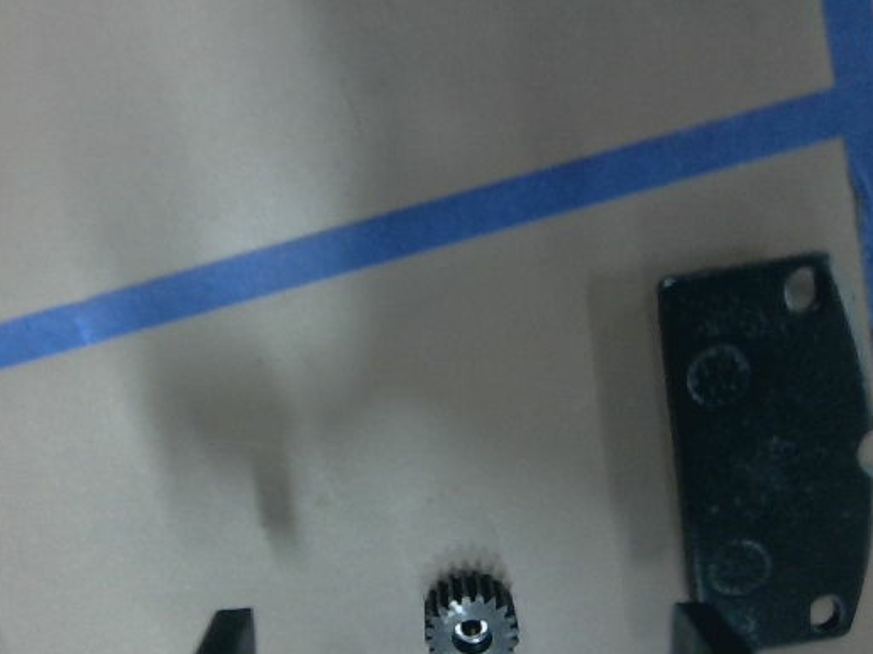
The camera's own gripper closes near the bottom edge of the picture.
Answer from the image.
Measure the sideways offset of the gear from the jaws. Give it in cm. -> right 0.4 centimetres
